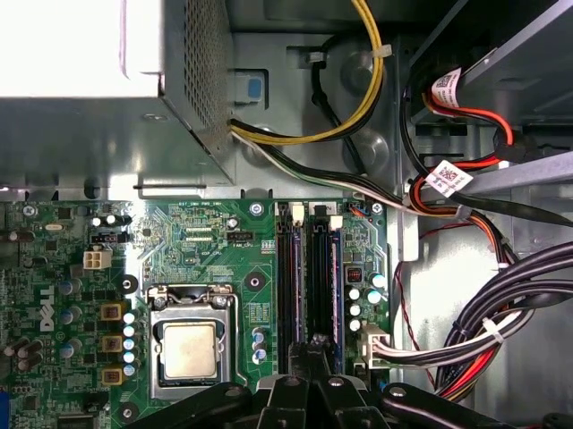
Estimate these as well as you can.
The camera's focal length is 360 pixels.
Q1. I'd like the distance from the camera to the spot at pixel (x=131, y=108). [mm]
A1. 77 millimetres from the camera.

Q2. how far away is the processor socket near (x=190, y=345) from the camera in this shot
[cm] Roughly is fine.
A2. It's roughly 20 centimetres from the lens.

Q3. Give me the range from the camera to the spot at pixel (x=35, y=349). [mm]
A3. It's 202 millimetres away.

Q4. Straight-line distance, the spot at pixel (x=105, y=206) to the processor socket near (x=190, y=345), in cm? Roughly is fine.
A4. Close to 10 centimetres.

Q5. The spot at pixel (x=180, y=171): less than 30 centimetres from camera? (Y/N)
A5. Y.

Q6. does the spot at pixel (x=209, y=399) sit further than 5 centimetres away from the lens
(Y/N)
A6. Y.

